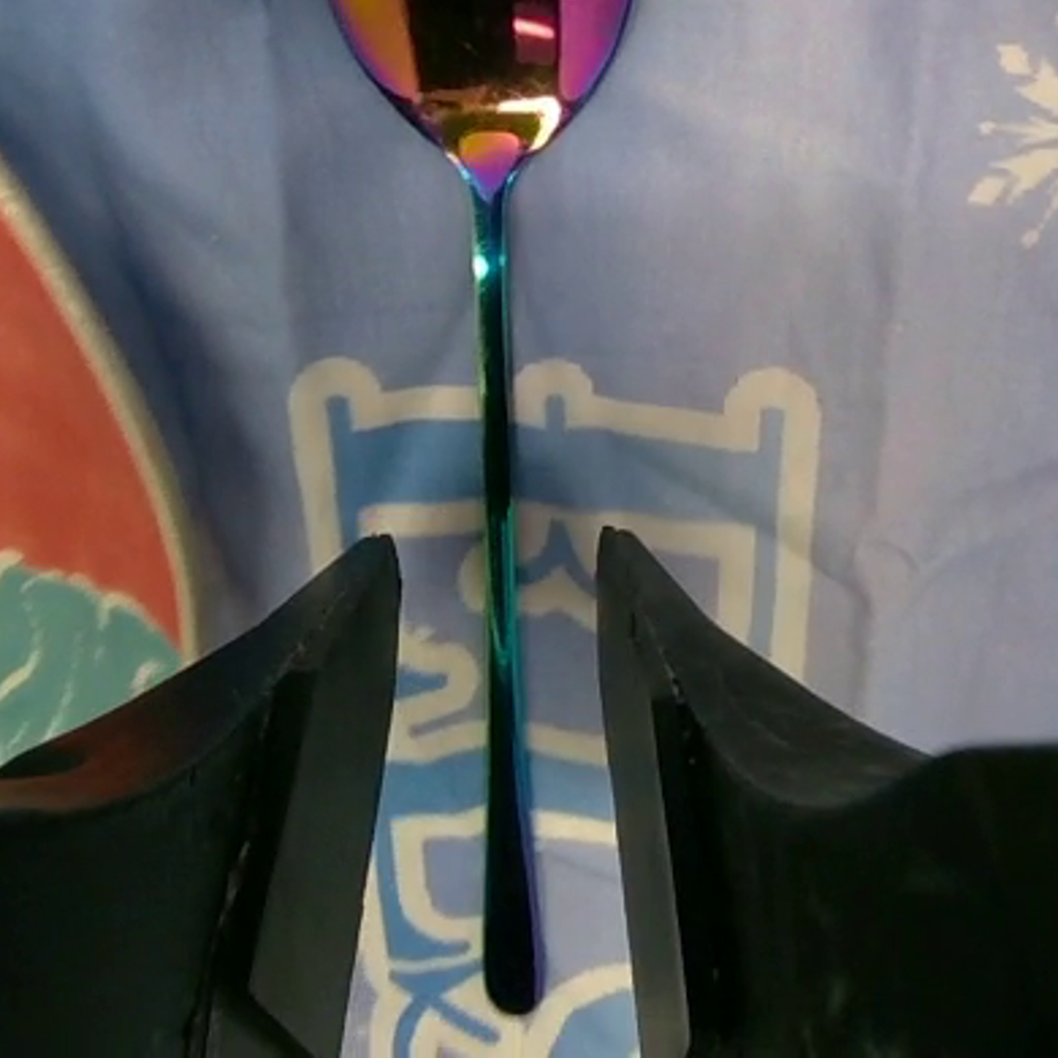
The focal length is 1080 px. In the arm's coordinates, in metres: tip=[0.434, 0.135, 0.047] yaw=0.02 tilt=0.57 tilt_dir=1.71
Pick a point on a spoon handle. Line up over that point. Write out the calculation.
Spoon handle: pixel (508, 929)
Spot straight below the gripper: (504, 522)
Gap right in the image: about -0.003 m
Gap up in the image: about -0.083 m
Image right, in the arm's axes = (cos(yaw), sin(yaw)) = (cos(0.02), sin(0.02)) = (1.000, 0.020)
Image up, in the arm's axes = (-sin(yaw), cos(yaw)) = (-0.020, 1.000)
Move = gap right * image right + gap up * image up = -0.003 * (1.000, 0.020) + (-0.083) * (-0.020, 1.000) = (-0.001, -0.083) m
Goal = tip + move = (0.434, 0.135) + (-0.001, -0.083) = (0.433, 0.052) m
Distance to move = sqrt((-0.001)^2 + (-0.083)^2) = 0.083 m
Already lined up (within 0.02 m)? 0.083 >= 0.02, so no
